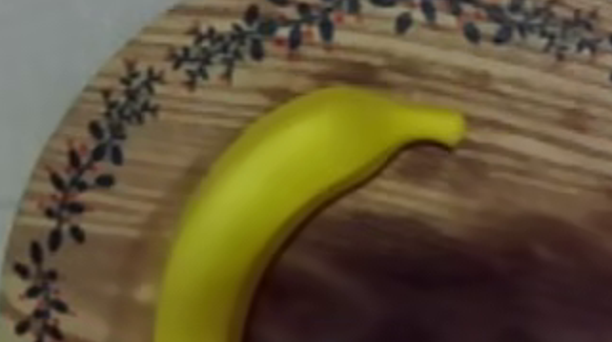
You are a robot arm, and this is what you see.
1. Estimate the true distance between the point at (138, 121) and the point at (262, 335).
Approximately 9.5 centimeters.
2. How far is the point at (534, 245) from me, looking through this camera?
Approximately 25.3 centimeters.
3. In this picture, how far from the camera is the point at (8, 234)?
Approximately 31.2 centimeters.
4. How far off is the point at (138, 121) from whoever took this picture?
Approximately 28.1 centimeters.
